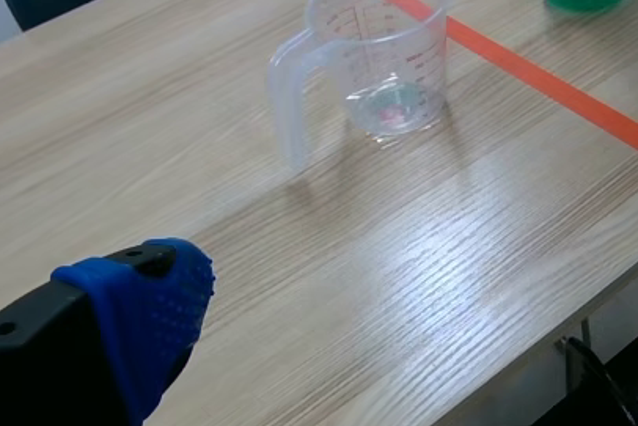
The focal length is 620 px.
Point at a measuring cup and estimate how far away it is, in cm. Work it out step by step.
Location: (379, 52)
Edge pixels: (269, 91), (444, 30)
Size in the image = √((444 − 269)² + (91 − 30)²) = 185 px
Physical size ≈ 11.5 cm
Depth = focal length × physical size / size in the image = 620 × 11.5 / 185 = 38.5 cm
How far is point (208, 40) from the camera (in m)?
0.555
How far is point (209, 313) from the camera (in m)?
0.358
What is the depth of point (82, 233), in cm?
41.7
